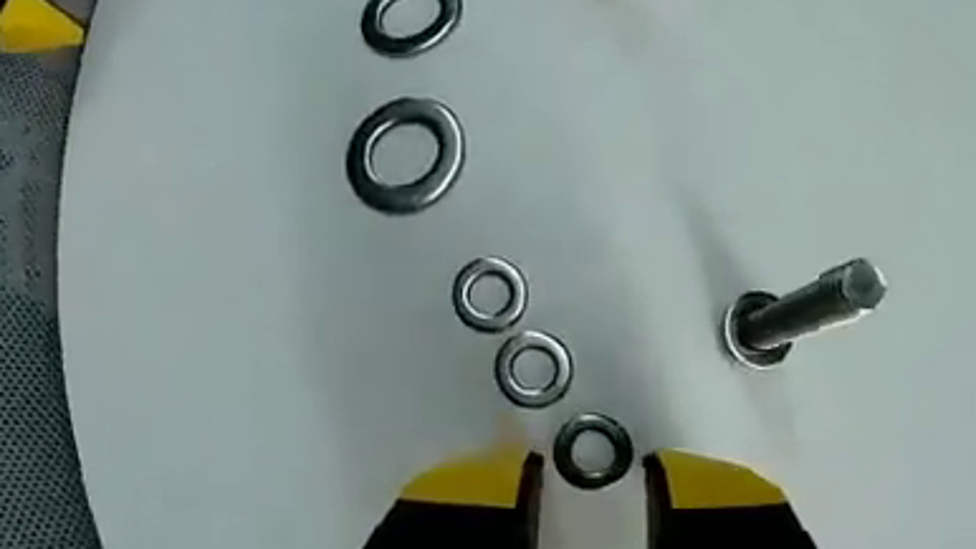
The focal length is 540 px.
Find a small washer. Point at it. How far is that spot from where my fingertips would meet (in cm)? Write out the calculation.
Where the fingertips would meet: at (613, 439), depth ≈ 12.8 cm
Small washer: at (532, 340), depth ≈ 13.2 cm
Forward = object depth - fingertip depth = 13.2 - 12.8 = 0.4 cm
Right of the fingertips ≈ -2.1 cm
Down from the fingertips ≈ -2.5 cm
Total distance = √(forward² + right² + down²) = √(0.4² + (-2.1)² + (-2.5)²) = 3.3 cm
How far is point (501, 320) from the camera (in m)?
0.133
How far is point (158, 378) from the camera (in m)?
0.128
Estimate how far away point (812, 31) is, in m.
0.163
